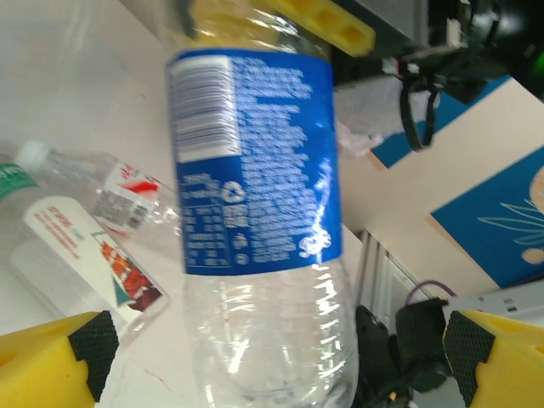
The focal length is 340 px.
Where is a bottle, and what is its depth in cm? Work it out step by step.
Pixel: (270, 320)
Endpoints: (181, 211), (338, 197)
Span in pixels = √((338 - 181)² + (211 - 197)²) = 158 px
Actual span ≈ 5.8 cm
Distance from the camera = focal length × actual span / span in pixels = 340 × 5.8 / 158 = 12.5 cm
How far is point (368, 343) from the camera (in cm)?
46.4
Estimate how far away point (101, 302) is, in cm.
24.1
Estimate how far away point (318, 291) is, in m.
0.123
